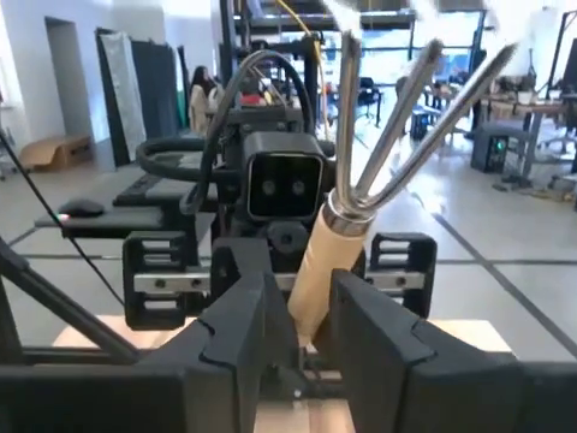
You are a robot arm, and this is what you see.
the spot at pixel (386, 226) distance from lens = 3362 millimetres.
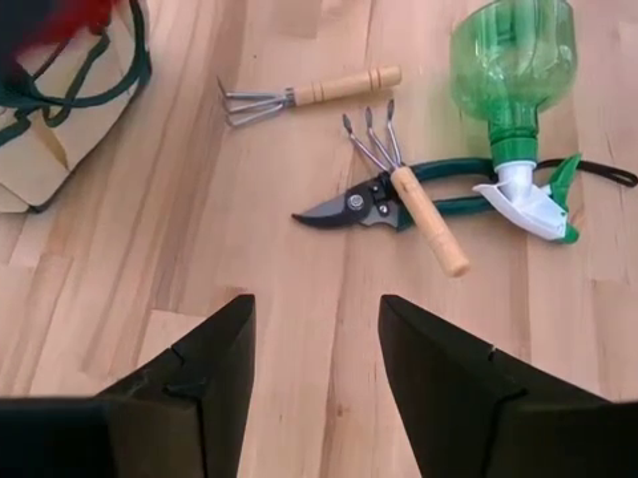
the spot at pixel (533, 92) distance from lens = 319 millimetres.
